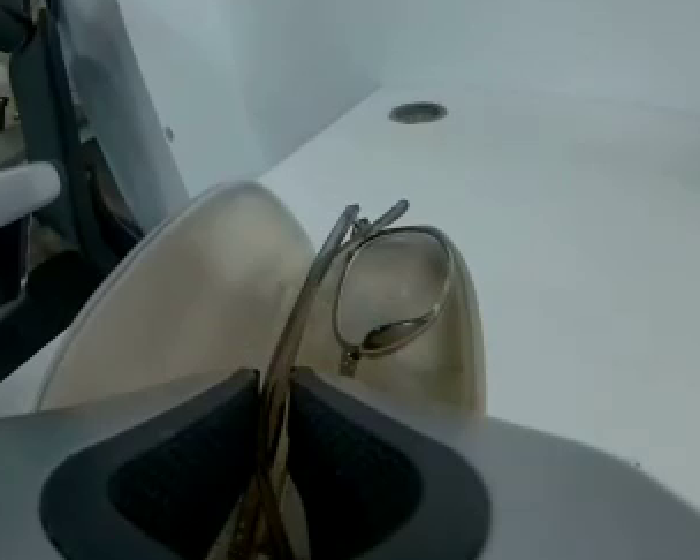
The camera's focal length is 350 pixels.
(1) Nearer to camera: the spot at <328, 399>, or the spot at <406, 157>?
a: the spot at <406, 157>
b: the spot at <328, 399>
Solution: b: the spot at <328, 399>
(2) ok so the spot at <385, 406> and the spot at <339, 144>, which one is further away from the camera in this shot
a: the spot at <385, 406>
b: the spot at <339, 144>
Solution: b: the spot at <339, 144>
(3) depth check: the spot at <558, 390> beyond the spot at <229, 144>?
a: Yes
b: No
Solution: b: No
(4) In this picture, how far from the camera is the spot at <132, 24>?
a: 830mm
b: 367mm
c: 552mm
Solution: b: 367mm
